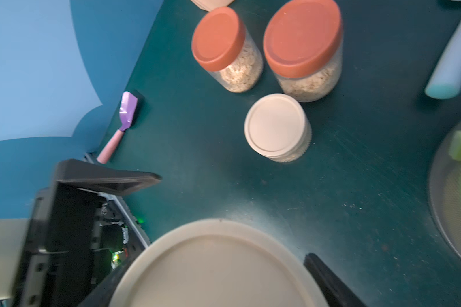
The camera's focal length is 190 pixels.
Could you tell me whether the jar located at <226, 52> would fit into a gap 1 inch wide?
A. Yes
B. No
B
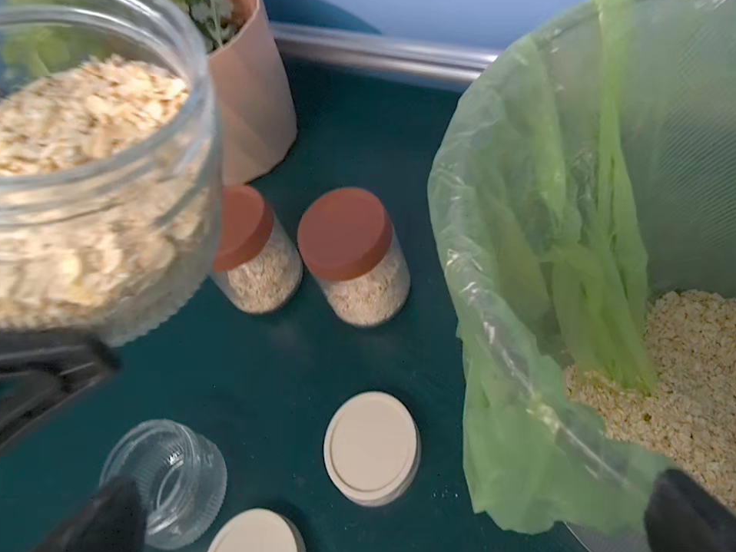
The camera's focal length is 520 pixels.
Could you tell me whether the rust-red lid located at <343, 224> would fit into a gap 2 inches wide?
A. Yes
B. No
B
